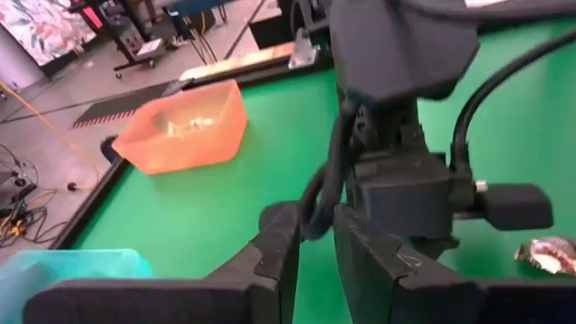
Question: Camera distance of the spot at (x=442, y=126)?
Answer: 34.9 cm

Question: How far from the camera would you say the spot at (x=293, y=231) is?
Answer: 8.3 cm

Question: Please compute the straight-line distance between the spot at (x=415, y=194) and the spot at (x=442, y=126).
Answer: 24.2 cm

Question: What is the distance between the camera and the spot at (x=512, y=89)?
Answer: 35.8 cm

Question: Estimate depth: the spot at (x=436, y=248).
Answer: 18.9 cm

Question: Compute the norm of the vector from the spot at (x=436, y=248) to the spot at (x=293, y=231).
Answer: 14.6 cm

Question: At what distance from the camera does the spot at (x=64, y=170) appear?
Answer: 254.1 cm

